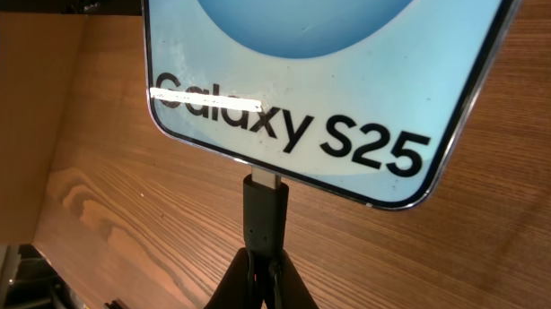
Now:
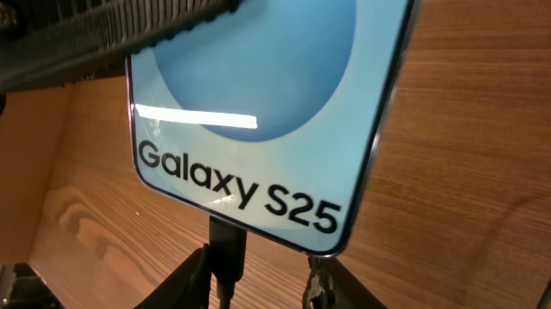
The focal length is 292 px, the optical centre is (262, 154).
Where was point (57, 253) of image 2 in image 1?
[62, 235]
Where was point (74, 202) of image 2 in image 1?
[77, 184]
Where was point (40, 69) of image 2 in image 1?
moved
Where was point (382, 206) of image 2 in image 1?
hidden
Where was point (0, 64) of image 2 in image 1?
moved
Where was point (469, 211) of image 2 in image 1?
[494, 193]
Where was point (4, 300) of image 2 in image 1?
[10, 281]
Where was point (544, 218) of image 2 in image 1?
out of view
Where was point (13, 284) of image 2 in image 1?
[19, 265]
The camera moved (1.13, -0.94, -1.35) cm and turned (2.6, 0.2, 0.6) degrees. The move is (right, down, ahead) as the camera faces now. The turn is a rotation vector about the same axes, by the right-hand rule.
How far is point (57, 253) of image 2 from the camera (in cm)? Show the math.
Same point in image 1: (62, 235)
Lens distortion: small
With the camera's turn undone = (62, 235) rotated by (-2.6, -0.2, -0.6) degrees = (59, 252)
Parallax in x = 59 - 57 = 2 px, too small to triangulate
Estimated depth ≈ 66.3 cm
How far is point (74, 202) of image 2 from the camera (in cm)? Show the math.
Same point in image 1: (77, 184)
Lens distortion: small
With the camera's turn undone = (77, 184) rotated by (-2.6, -0.2, -0.6) degrees = (75, 200)
Parallax in y = 200 - 202 = -2 px, too small to triangulate
Estimated depth ≈ 65.6 cm
